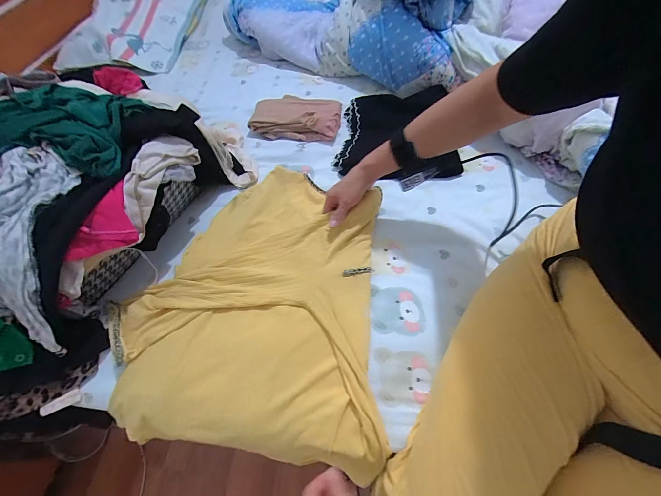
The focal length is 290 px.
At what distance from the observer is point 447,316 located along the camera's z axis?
50.4cm

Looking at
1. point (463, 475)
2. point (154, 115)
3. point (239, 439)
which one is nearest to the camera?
point (463, 475)

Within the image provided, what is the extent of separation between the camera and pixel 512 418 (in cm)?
35.0

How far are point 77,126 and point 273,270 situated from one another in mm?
410

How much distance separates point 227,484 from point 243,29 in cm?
148.5

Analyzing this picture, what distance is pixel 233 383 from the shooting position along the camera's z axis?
18.49 inches

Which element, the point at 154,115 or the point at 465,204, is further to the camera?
the point at 465,204

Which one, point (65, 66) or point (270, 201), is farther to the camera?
point (65, 66)

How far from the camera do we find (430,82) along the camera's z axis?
72.5 centimetres

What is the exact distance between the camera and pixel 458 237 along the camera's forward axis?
0.58 metres

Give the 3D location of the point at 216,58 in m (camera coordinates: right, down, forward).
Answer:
(-0.433, -0.719, 1.093)

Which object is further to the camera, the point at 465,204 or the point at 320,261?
the point at 465,204

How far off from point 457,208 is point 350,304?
326 mm

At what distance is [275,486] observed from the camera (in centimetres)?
80.3

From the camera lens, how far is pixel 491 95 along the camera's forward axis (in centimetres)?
38.6

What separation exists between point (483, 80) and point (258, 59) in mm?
950

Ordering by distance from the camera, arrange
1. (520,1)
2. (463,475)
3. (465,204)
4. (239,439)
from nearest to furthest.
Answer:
1. (463,475)
2. (239,439)
3. (465,204)
4. (520,1)

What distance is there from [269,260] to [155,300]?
0.714 ft

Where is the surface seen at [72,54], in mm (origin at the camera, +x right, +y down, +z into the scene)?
(-956, -717, 1066)

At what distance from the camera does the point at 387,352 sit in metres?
0.48

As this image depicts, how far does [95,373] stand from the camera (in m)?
0.51

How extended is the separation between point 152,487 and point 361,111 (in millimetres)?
1167

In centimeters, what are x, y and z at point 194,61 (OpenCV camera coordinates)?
(-52.1, -71.4, 110.2)
